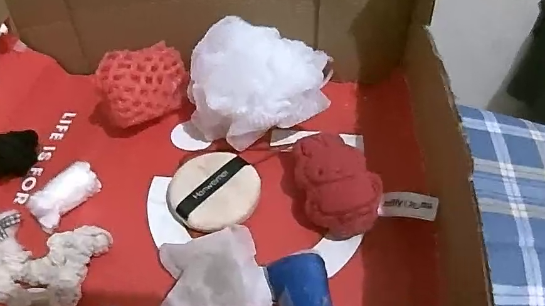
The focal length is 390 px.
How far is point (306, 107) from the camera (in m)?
0.238
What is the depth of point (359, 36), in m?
0.267
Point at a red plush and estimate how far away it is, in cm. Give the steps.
Pixel: (342, 192)
Opposite edges: (304, 194), (373, 173)
Size in the image = sqrt((373 - 304)^2 + (194 - 173)^2) = 72 px
Real size ≈ 4.1 cm
Depth = focal length * real size / size in the image = 390 * 4.1 / 72 = 22.2 cm
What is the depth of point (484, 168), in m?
0.254
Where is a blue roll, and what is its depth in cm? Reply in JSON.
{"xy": [300, 286], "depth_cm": 18.6}
